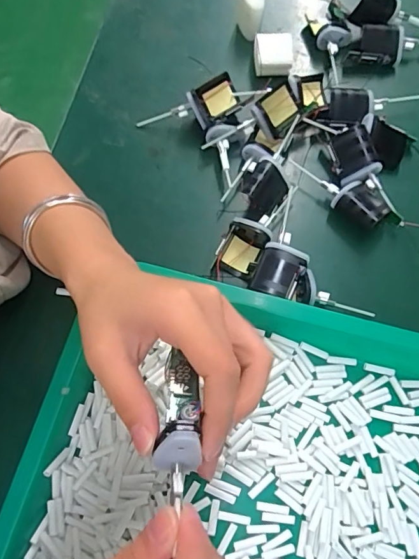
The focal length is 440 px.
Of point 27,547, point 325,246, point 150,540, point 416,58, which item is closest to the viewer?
point 150,540

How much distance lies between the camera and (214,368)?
0.601ft

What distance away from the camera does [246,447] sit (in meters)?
0.30

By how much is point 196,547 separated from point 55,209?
21.7 centimetres

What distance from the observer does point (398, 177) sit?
408 millimetres

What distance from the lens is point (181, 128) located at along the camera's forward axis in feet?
1.38

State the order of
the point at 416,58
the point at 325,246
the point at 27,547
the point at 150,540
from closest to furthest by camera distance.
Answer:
1. the point at 150,540
2. the point at 27,547
3. the point at 325,246
4. the point at 416,58

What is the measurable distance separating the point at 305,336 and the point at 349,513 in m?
0.13

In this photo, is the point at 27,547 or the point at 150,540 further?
the point at 27,547

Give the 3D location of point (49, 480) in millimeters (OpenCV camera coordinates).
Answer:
(-109, 140, 288)

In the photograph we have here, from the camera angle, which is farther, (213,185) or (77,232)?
(213,185)

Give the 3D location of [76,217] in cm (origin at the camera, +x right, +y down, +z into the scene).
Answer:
(-8.4, -3.6, 28.9)

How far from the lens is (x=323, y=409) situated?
314 millimetres

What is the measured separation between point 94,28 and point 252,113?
1.31 m

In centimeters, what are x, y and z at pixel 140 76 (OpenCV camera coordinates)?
(-6.5, -18.8, 44.8)

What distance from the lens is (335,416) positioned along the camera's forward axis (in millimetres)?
312

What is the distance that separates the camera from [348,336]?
1.036 feet

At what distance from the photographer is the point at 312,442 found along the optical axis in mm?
301

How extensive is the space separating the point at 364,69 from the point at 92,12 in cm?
130.7

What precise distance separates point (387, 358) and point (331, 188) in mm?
152

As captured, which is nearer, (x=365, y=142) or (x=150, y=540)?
(x=150, y=540)

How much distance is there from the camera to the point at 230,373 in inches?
7.17

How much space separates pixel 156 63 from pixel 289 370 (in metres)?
0.32
